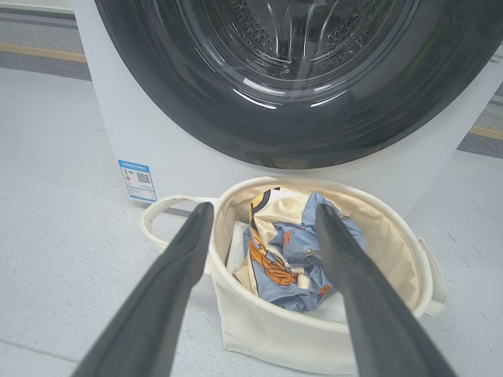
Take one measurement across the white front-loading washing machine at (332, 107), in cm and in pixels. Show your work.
Physical span: about 61.0 cm
Edges: (100, 107), (483, 107)
Span in the image = 483 - 100 = 383 px
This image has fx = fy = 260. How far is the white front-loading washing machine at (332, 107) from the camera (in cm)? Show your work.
Distance from the camera = focal length * physical span / span in the image = 260 * 61.0 / 383 = 41.4 cm
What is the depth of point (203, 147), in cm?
46.8
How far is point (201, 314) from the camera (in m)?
0.460
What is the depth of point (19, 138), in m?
0.778
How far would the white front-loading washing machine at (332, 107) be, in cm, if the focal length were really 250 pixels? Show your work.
Distance from the camera = focal length * physical span / span in the image = 250 * 61.0 / 383 = 39.8 cm
